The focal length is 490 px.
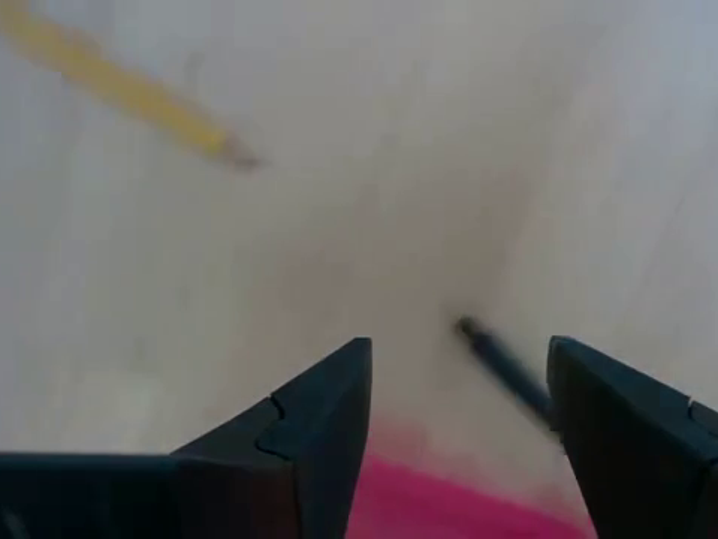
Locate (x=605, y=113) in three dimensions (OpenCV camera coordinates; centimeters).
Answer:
(8.4, -5.3, 15.9)

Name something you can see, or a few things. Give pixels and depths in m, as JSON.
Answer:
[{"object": "black pen", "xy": [506, 370], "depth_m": 0.171}]

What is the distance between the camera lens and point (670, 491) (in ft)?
0.19

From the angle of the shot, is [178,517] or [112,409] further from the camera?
[112,409]

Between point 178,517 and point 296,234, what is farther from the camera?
point 296,234

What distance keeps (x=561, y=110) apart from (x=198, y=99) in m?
0.12

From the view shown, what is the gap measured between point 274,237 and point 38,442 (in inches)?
4.36

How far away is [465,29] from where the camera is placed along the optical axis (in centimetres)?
15.7

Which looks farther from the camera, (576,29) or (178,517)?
(576,29)

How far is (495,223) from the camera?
6.48 inches

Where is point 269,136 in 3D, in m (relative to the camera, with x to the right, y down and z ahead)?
(-0.029, -0.044, 0.163)

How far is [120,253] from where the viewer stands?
0.554 feet

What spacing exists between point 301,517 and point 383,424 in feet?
0.38

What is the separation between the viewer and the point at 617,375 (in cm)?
7.9

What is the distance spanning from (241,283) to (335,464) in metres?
0.10

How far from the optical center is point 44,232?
169 millimetres

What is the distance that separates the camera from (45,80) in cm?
16.3

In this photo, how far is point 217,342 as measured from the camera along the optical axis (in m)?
0.17
